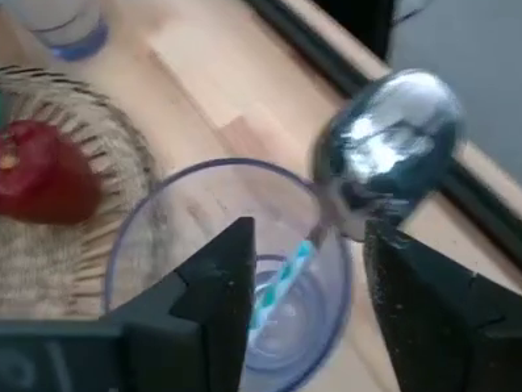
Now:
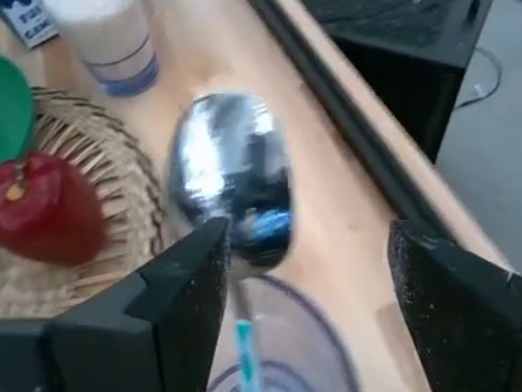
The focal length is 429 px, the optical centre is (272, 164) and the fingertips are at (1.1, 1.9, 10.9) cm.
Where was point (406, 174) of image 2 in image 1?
[369, 80]
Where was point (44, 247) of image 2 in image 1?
[48, 209]
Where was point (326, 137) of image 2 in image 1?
[286, 58]
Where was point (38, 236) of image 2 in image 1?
[40, 199]
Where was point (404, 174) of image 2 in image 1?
[367, 80]
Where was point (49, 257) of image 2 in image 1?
[54, 218]
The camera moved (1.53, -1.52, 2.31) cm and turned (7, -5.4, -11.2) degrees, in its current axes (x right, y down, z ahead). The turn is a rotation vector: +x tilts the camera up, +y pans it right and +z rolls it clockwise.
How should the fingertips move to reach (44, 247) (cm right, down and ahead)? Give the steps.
In image 1: (48, 209)
Lens distortion: small
Corrected for the turn = (48, 209) rotated by (-7, 5.4, 11.2) degrees = (85, 220)
Disparity in x = 85 - 44 = 41 px
Pixels from centre = 85 - 272 = -187 px
Depth = (focal length × move right - pixels from centre × move ahead) / disparity = (429 × 1.53 - (-187) × 2.31) / 41 = (656.37 - (-431.97)) / 41 = 1088.34 / 41 = 26.5 cm
Right of the camera ≈ -14.2 cm
Down from the camera ≈ 5.2 cm
From the fingertips = (right, down, depth) - fingertips = (-14.2, 5.2, 26.5) - (1.1, 1.9, 10.9) = (-15.3, 3.3, 15.6) cm
Between the fingers? no
